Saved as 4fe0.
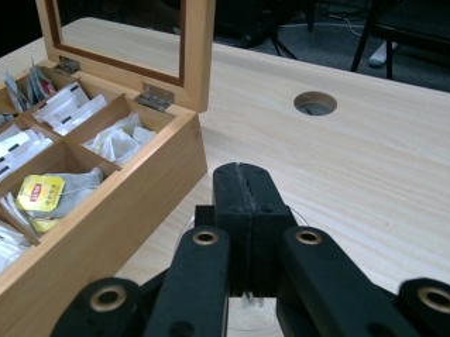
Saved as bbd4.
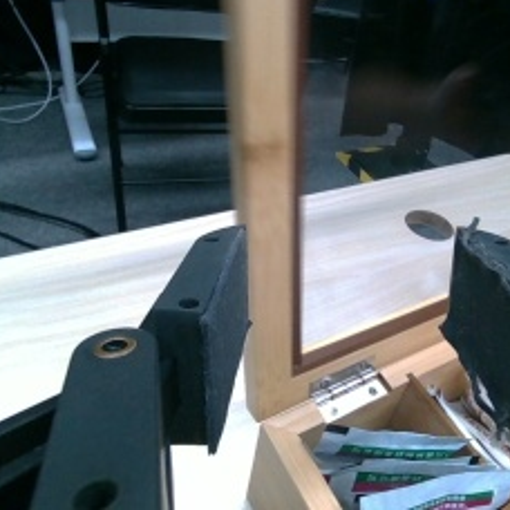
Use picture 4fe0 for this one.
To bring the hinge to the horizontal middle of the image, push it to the right.
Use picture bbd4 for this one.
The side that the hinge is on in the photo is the right.
